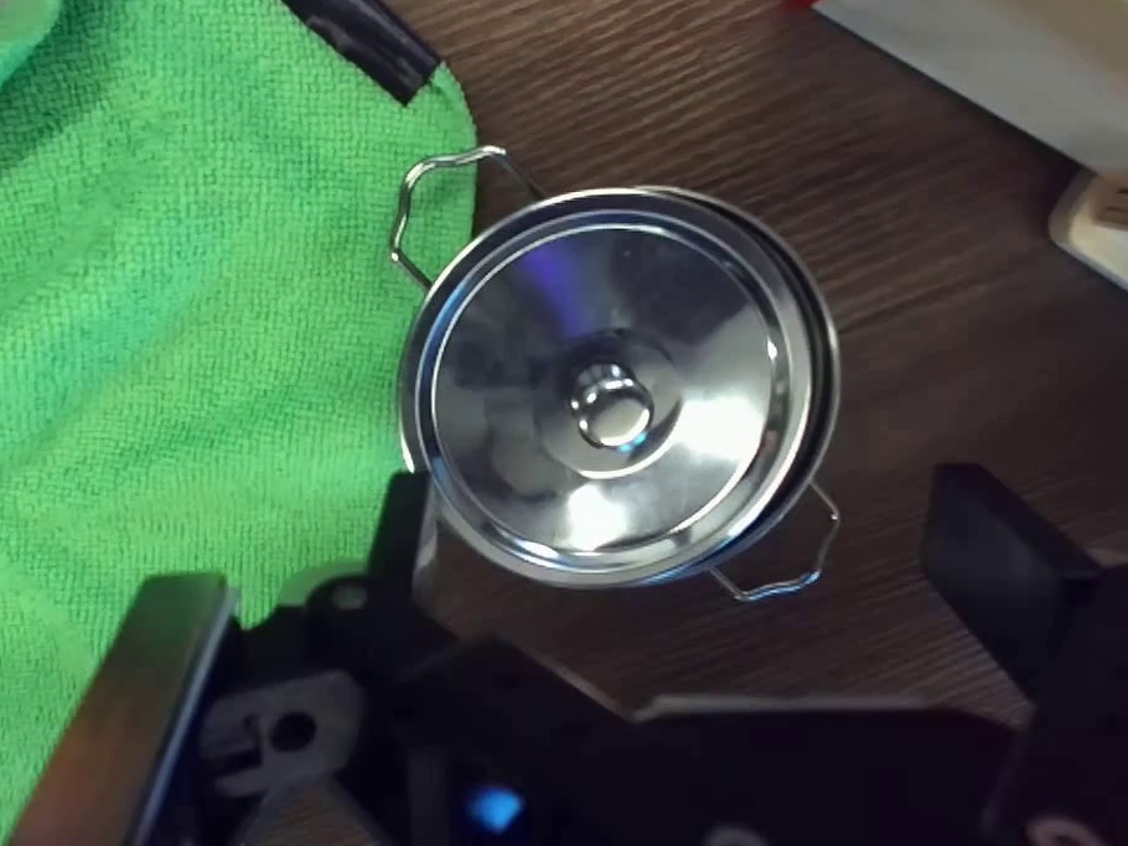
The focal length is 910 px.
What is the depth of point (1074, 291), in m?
0.246
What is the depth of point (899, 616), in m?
0.275
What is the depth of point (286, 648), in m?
0.114
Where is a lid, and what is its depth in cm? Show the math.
Pixel: (606, 377)
Endpoints: (500, 223), (729, 542)
Apparent size = sqrt((729 - 500)**2 + (542 - 223)**2) = 393 px
True size ~ 8.5 cm
Depth = focal length * true size / apparent size = 910 * 8.5 / 393 = 19.7 cm
